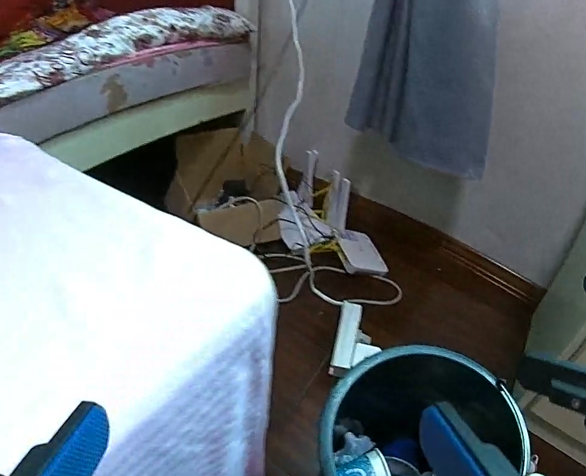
The z-distance from the camera to pixel (87, 320) is 0.159 metres.
From the lens, pixel (173, 270) is about 0.189 metres away.
In camera coordinates, pixel (208, 91) has a depth of 0.889 metres.
Along the camera's viewing axis, pixel (108, 368) is 0.141 metres out.
Measured from the camera, pixel (274, 306) is 0.207 metres away.
The estimated distance from pixel (36, 266) to pixel (541, 211) is 0.910 metres.
